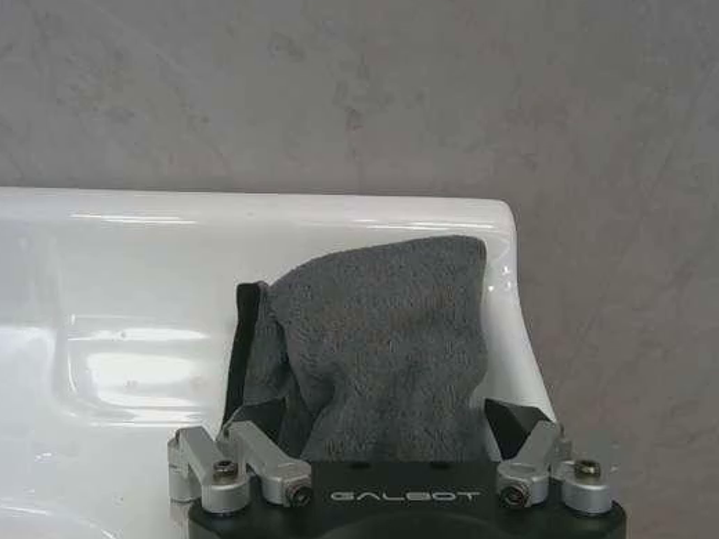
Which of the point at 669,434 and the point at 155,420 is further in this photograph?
the point at 669,434

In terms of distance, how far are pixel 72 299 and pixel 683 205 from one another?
287mm

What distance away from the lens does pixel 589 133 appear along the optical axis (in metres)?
0.220

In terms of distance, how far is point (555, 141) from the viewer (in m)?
0.222

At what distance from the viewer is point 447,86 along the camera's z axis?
0.206 m

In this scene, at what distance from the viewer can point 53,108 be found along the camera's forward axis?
205 millimetres

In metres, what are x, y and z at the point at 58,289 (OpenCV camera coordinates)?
(-0.139, 0.009, 0.244)

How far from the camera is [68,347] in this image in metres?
0.255

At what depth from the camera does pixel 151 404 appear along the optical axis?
227 millimetres

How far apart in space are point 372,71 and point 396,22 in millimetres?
19

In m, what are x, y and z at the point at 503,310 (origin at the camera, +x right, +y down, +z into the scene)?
(0.059, 0.017, 0.218)

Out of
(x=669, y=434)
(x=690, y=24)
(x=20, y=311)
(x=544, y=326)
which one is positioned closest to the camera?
(x=690, y=24)

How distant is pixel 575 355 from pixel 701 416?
0.417ft

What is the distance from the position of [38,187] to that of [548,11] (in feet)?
0.705

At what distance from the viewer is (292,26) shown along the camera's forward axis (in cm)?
19.1

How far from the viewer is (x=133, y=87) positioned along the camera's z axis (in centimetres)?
20.2

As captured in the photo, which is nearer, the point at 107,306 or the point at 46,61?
the point at 46,61

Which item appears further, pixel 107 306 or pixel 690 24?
pixel 107 306

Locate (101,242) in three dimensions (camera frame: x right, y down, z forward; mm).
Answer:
(-110, -11, 228)

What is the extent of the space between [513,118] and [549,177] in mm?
35

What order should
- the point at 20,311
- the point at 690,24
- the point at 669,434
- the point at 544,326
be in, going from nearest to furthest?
the point at 690,24 < the point at 20,311 < the point at 544,326 < the point at 669,434

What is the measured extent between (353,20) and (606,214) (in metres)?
0.144

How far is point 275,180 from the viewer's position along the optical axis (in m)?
0.230
